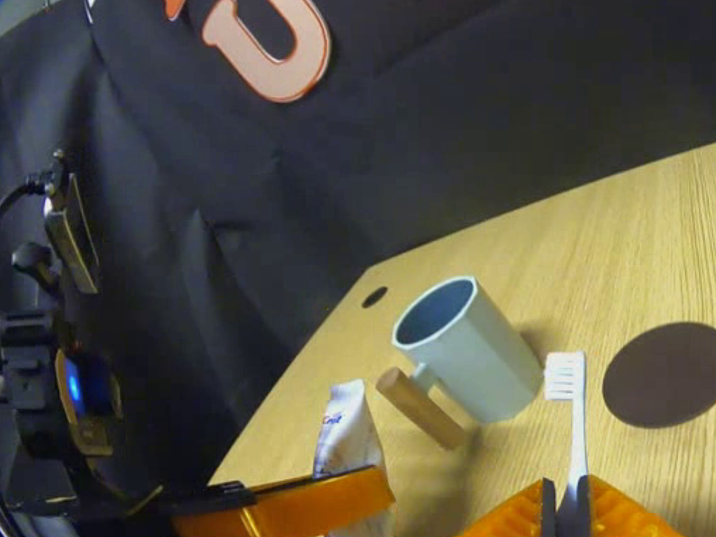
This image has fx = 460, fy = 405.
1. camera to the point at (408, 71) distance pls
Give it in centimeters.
55.6
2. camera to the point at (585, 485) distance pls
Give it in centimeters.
11.2
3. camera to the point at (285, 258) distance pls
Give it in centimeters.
100.0
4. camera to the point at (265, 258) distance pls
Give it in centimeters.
102.6
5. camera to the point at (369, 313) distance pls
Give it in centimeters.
65.4
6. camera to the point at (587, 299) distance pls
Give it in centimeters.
32.2
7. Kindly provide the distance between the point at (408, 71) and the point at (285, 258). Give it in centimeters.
56.0
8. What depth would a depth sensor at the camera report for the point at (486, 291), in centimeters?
45.6
